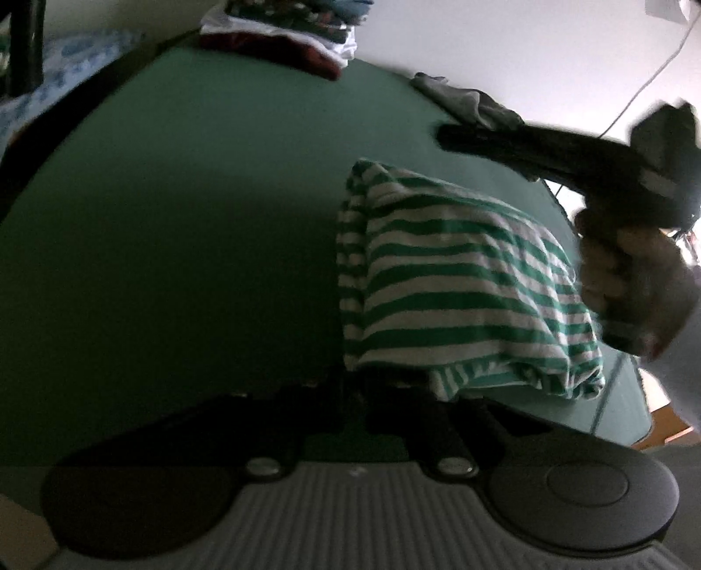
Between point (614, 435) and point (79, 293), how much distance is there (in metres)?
0.53

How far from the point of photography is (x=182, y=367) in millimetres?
161

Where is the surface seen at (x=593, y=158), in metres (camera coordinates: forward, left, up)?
(0.145, -0.138, 0.080)

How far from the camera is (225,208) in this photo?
0.23m

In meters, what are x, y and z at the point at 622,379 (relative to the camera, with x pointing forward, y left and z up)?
(0.353, -0.383, -0.122)

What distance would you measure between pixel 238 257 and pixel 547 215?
0.54 meters

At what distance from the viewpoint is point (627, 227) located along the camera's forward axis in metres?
0.16

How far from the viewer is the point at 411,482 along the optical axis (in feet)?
0.18

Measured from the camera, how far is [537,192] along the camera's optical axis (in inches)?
22.24

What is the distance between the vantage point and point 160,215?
0.666ft

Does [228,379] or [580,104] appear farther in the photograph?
[580,104]

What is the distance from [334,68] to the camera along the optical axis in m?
0.45

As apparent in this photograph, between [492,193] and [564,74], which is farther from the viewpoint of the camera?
[564,74]

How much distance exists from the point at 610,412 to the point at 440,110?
626 millimetres

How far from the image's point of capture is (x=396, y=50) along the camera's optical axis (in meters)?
0.60

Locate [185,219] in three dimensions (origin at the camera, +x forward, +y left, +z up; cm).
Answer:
(21.1, 12.8, 5.5)

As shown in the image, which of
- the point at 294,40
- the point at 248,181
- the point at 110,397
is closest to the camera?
the point at 110,397

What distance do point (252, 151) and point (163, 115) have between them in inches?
4.60

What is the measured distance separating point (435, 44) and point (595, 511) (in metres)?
0.84

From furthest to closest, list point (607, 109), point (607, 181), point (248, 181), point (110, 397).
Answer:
1. point (607, 109)
2. point (248, 181)
3. point (607, 181)
4. point (110, 397)

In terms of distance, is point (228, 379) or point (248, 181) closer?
point (228, 379)

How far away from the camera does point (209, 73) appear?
339 millimetres

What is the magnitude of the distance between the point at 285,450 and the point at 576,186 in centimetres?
22.4
